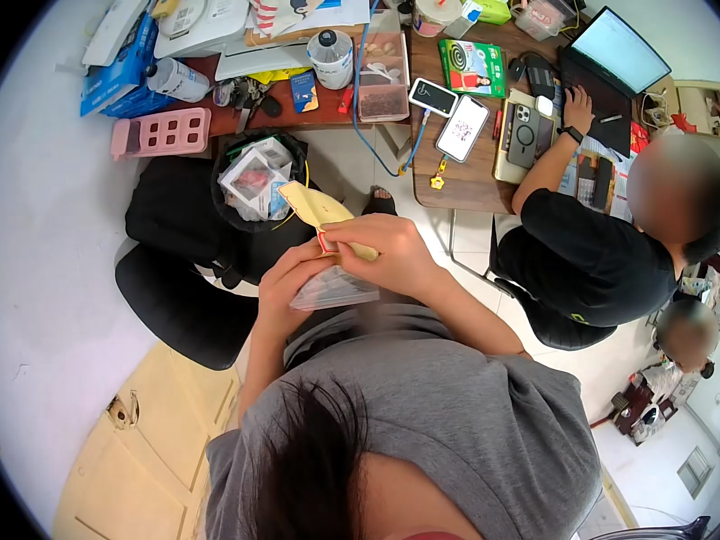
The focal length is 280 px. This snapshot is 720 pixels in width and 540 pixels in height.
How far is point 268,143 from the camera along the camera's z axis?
527 millimetres

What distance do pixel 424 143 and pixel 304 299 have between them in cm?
46.2

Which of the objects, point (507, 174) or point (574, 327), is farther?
point (574, 327)

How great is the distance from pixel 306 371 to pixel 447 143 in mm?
543

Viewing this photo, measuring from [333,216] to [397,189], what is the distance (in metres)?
1.206

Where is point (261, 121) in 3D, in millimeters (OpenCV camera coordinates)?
(-247, -365, 576)

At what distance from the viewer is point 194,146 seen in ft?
1.922

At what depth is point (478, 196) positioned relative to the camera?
607 millimetres

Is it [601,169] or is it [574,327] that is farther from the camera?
[574,327]

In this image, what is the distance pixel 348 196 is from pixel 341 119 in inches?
27.97

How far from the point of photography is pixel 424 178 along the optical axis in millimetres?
589

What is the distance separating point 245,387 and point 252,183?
46.3 cm

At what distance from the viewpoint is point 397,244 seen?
0.246 m

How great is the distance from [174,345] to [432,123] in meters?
0.839

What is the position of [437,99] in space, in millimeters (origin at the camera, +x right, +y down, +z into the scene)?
(163, -376, 502)

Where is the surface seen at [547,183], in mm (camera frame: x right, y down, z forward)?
(449, -214, 530)

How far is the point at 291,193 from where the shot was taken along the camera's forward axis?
0.320 metres

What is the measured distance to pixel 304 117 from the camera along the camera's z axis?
581 mm

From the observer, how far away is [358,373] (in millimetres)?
231

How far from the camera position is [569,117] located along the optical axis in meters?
0.471
